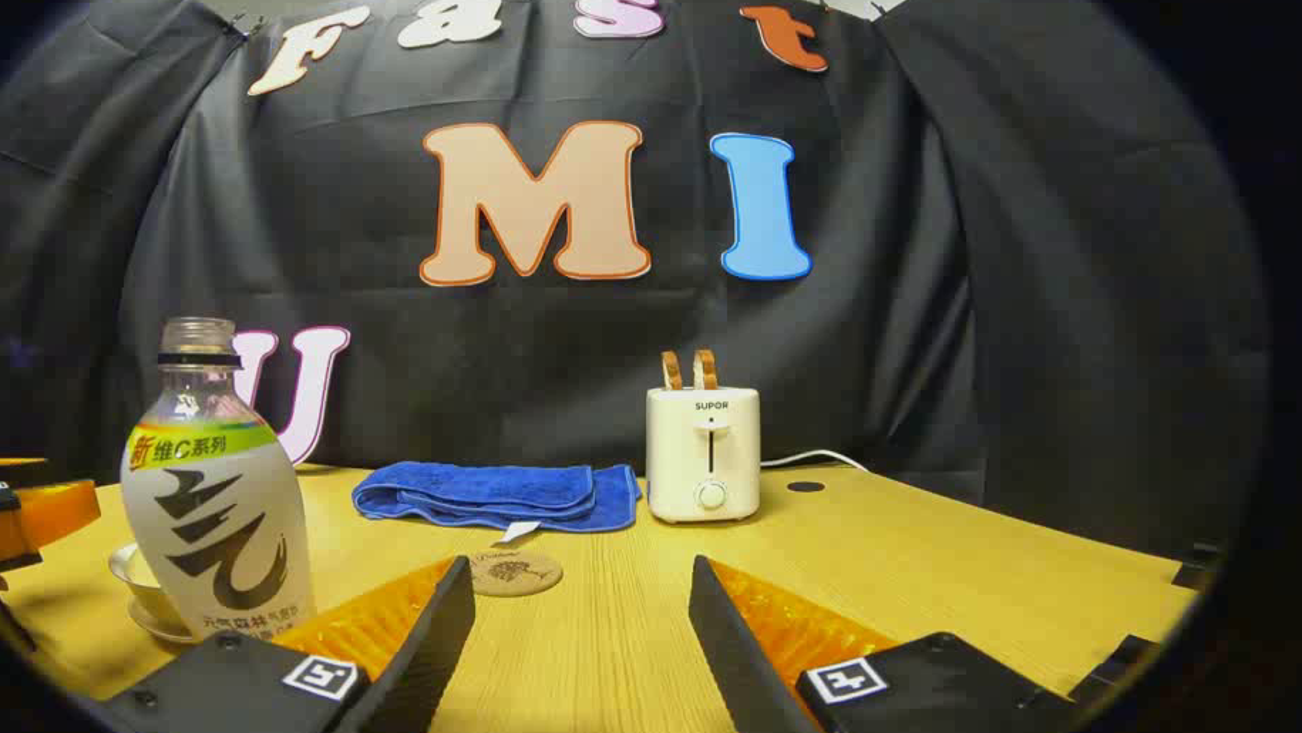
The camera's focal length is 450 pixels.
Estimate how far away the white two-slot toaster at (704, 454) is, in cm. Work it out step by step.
Real span ≈ 11.4 cm
Edge pixels: (646, 454), (759, 454)
Span in the image = 759 − 646 = 113 px
Distance from the camera = focal length × real span ÷ span in the image = 450 × 11.4 ÷ 113 = 45.4 cm
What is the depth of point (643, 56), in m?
0.667
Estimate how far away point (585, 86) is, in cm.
66.5
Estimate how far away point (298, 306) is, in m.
0.656
